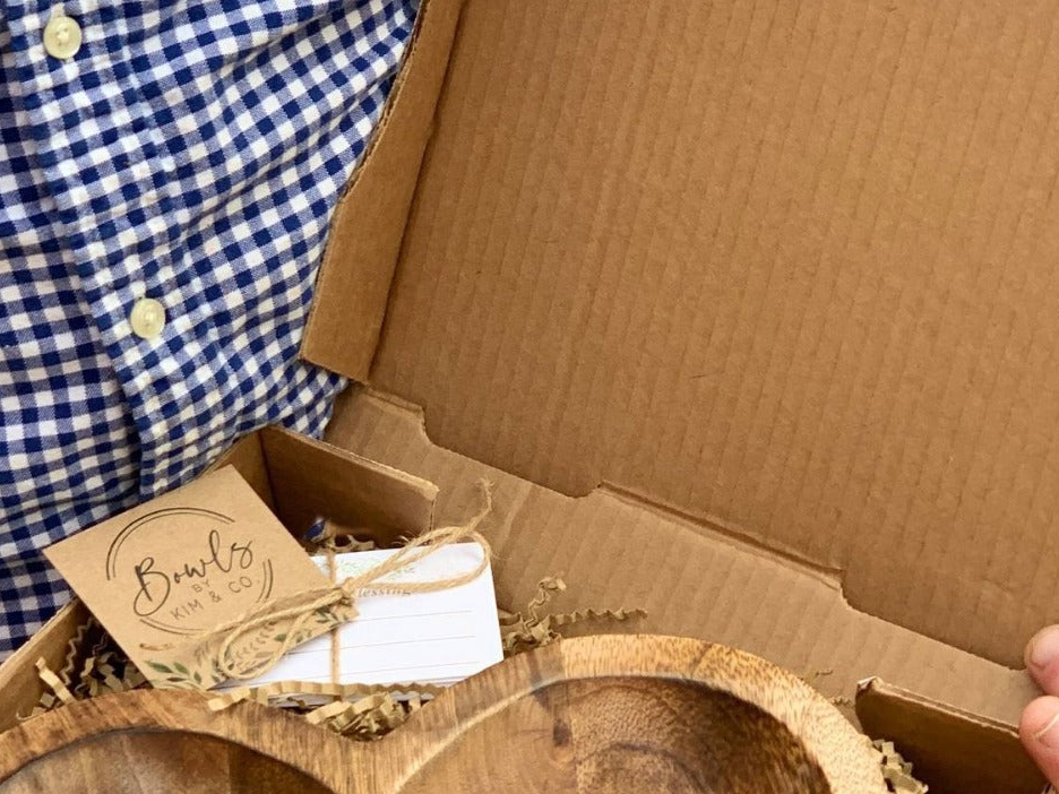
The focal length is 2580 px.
Input: In three-dimensional space, how far apart are the spot at pixel (809, 517) and the twine bow seen at (333, 604)? Use millimeters. Leave out the unit.
Output: 146
Input: Quick one: depth of the business card with logo seen at (184, 570)? Use millimeters. Leave out the unit.
Output: 779
Input: How far does the camera sit from the white note card seen at (403, 624)? Use millimeters. Leave out the unit.
Output: 781
Input: What distance is the twine bow from the camera at? Use millimeters. Leave out the unit.
Output: 781
Input: how about the spot at pixel (302, 640), is it farther than 1000 millimeters from the camera
Reply YES or NO.
Output: NO
